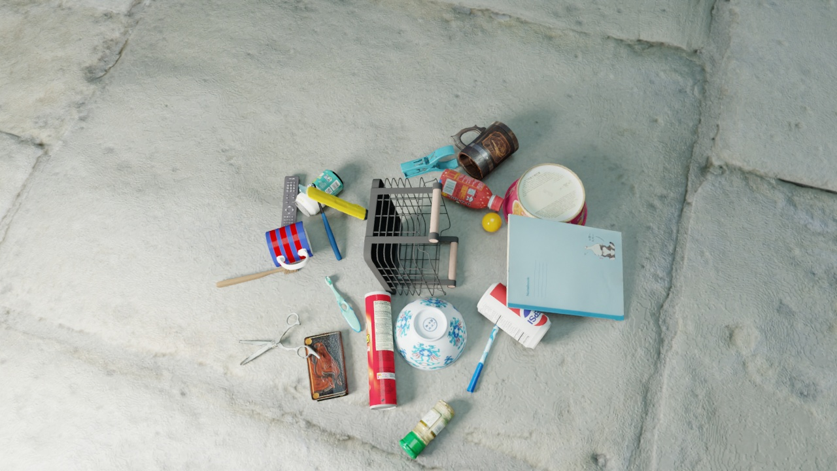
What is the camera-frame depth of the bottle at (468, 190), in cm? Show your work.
Opposite edges: (440, 179), (501, 205)
Physical span parallel to the image plane ~ 14.0 cm
Span in pixels = sqrt((501 - 440)**2 + (205 - 179)**2) = 66 px
Focal length ~ 600 px
Depth = focal length * physical span / span in pixels = 600 * 14.0 / 66 = 127.3 cm
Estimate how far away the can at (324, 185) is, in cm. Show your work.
Opposite edges: (298, 208), (336, 173)
Physical span parallel to the image plane ~ 10.9 cm
Span in pixels = sqrt((336 - 298)**2 + (208 - 173)**2) = 52 px
Depth = focal length * physical span / span in pixels = 600 * 10.9 / 52 = 125.8 cm
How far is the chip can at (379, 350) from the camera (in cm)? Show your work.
Opposite edges: (377, 291), (383, 408)
Physical span parallel to the image plane ~ 22.0 cm
Span in pixels = sqrt((383 - 377)**2 + (408 - 291)**2) = 117 px
Depth = focal length * physical span / span in pixels = 600 * 22.0 / 117 = 112.8 cm
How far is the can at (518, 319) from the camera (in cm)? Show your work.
Opposite edges: (484, 293), (543, 336)
Physical span parallel to the image plane ~ 13.9 cm
Span in pixels = sqrt((543 - 484)**2 + (336 - 293)**2) = 73 px
Depth = focal length * physical span / span in pixels = 600 * 13.9 / 73 = 114.2 cm
